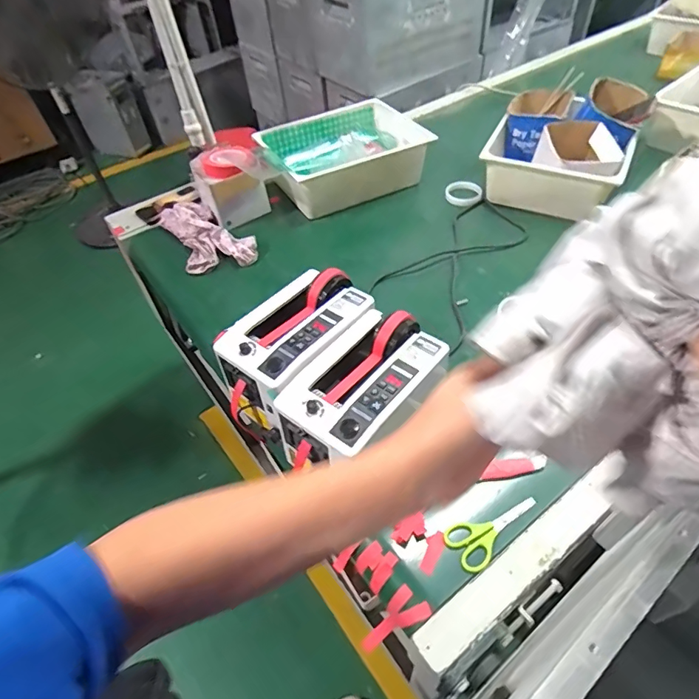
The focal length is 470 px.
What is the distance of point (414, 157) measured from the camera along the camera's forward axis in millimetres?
1127

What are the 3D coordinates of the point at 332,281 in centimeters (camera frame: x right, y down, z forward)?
(-2.5, -10.1, 71.2)

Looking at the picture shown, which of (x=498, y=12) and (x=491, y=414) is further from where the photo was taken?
(x=498, y=12)

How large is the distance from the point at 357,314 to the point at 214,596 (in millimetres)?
459

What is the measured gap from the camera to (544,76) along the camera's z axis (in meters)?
1.703

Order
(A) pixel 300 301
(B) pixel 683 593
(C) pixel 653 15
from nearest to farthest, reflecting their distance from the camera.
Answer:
(B) pixel 683 593 → (A) pixel 300 301 → (C) pixel 653 15

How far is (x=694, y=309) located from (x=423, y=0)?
5.695 ft

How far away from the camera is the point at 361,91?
1.712 m

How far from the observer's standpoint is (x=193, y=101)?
1076mm

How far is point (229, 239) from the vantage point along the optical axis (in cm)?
101.7

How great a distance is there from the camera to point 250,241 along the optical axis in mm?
1006

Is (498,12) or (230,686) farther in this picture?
(498,12)

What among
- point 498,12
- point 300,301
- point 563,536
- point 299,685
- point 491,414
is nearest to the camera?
point 491,414

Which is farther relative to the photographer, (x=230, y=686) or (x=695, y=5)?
(x=695, y=5)

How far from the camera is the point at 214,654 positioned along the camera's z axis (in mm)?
1356

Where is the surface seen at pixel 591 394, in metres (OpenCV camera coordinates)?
(0.120, 0.022, 0.235)

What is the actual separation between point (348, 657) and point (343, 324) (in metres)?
1.128

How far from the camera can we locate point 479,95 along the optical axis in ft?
5.008

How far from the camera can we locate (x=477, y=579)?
1.842 ft

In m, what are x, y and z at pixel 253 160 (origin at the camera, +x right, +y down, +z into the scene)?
(-0.215, -0.421, 1.058)

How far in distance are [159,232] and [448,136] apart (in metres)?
0.986

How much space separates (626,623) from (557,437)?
0.404ft

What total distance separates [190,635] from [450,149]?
5.577 feet
